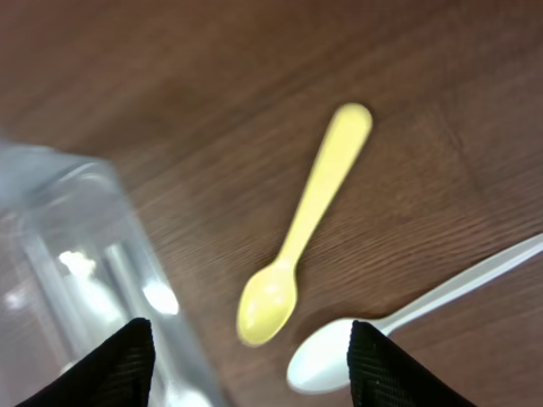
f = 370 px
The white straight handle - right of the hand or not? Reply YES or NO.
YES.
Distance from the jaw tips to the white straight handle along the approach axis? (in m)
Approximately 0.102 metres.
